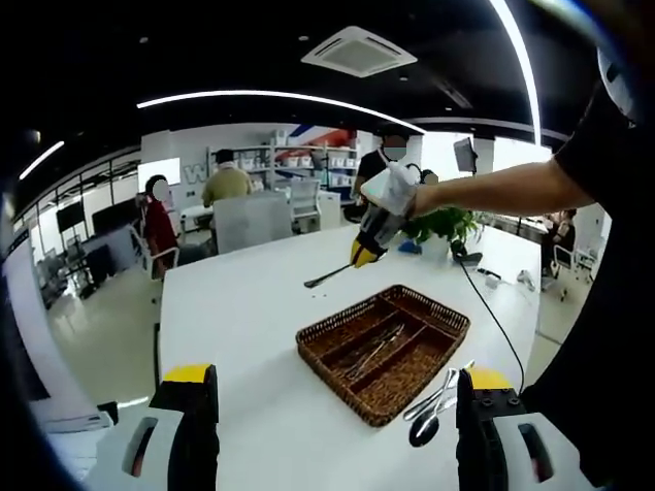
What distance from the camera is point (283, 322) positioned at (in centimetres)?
53.2

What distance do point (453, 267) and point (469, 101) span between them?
3.930m

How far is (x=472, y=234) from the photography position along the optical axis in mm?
1284

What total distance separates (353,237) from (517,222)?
2.732 m

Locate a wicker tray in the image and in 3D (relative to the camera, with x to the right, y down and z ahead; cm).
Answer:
(384, 348), at (12.2, 22.2, 42.5)

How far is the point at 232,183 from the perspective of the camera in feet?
6.317

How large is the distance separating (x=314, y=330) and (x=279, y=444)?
262mm

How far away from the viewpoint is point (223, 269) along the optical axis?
2.726 feet

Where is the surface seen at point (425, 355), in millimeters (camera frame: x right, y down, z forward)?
(212, 236, 395)

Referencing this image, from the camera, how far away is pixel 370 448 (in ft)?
0.730

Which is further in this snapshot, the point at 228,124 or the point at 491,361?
the point at 228,124

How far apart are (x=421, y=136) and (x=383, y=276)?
5.605 m

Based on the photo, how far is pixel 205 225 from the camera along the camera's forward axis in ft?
9.866

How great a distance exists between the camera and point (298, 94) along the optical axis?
9.558 ft

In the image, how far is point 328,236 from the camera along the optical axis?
1.204 metres

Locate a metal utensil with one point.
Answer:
(328, 274)

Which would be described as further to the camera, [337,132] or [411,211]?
[337,132]

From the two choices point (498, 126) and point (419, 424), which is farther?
point (498, 126)

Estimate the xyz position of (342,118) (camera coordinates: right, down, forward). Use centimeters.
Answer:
(32.8, -312.3, 466.9)
